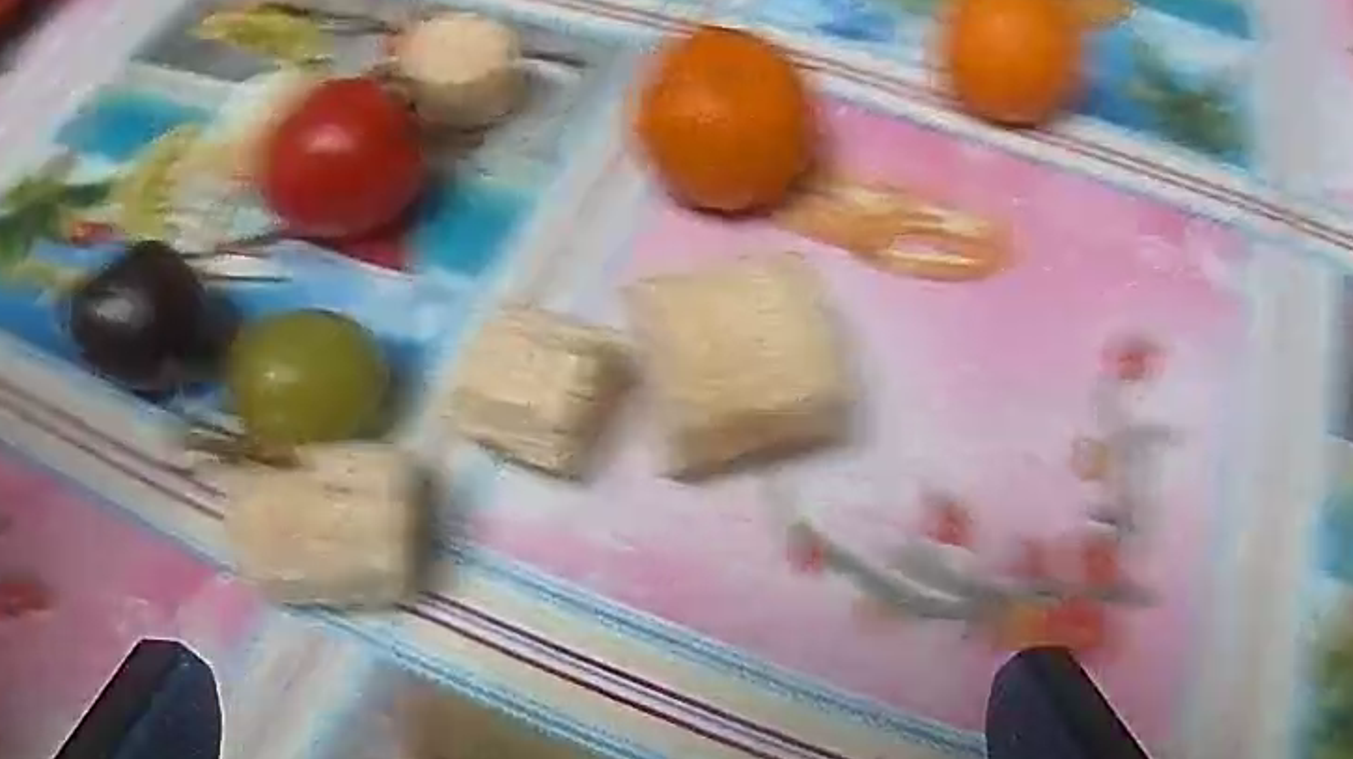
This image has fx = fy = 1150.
**Question:** If a spotlight sweeping sideways lit the beige cut chunk seen at 743,357 first and then the red tomato seen at 348,165, which way was it moving, left or right?
**Answer:** left

**Question:** If this shot were displayed mirrored, like a selfie preview, is the red tomato seen at 348,165 on the left or right of the beige cut chunk seen at 743,357?
**Answer:** right

**Question:** A caption banner slides in from one edge of the photo. From which edge, top or bottom, must it come to cover the beige cut chunk seen at 743,357 before the red tomato seen at 348,165?
**Answer:** bottom

